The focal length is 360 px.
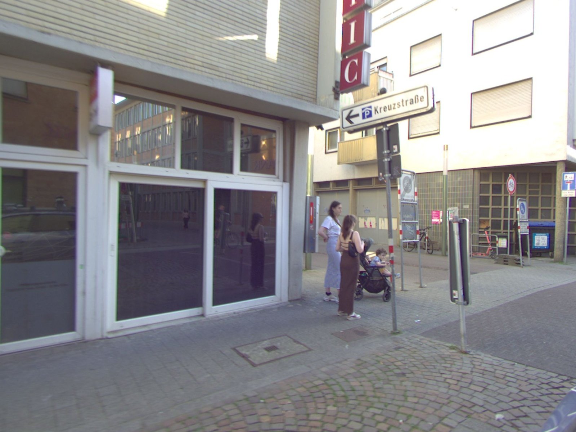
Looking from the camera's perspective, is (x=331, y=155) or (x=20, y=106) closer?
(x=20, y=106)

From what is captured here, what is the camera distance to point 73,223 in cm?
421

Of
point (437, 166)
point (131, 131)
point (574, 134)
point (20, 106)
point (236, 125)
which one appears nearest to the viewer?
point (20, 106)

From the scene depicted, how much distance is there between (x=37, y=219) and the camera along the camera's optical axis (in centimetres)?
402

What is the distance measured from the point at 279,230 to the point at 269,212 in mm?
410

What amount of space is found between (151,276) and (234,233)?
3.78 m

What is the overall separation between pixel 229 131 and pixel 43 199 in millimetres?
2662

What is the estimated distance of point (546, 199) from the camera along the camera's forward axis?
49.6 feet

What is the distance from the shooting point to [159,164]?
16.1 ft

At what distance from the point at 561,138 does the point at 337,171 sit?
11750mm

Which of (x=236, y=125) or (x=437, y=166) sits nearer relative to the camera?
(x=236, y=125)

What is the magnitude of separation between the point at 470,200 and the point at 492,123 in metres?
3.24

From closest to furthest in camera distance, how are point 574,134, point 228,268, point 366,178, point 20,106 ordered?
point 20,106 < point 228,268 < point 574,134 < point 366,178

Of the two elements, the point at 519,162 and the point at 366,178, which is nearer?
the point at 519,162

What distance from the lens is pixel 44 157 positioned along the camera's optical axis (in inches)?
159

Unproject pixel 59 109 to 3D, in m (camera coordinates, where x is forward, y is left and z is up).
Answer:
(4.17, 2.63, 1.19)

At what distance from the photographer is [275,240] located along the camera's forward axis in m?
6.17

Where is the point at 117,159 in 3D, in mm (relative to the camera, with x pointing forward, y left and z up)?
(4557, 2151, 689)

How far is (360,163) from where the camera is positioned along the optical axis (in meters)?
20.7

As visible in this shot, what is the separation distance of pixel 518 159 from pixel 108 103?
14959mm

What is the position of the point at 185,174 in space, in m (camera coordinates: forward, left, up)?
(5.06, 1.45, 0.57)

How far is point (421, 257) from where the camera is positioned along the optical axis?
8092 millimetres

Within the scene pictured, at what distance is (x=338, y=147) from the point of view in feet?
66.1
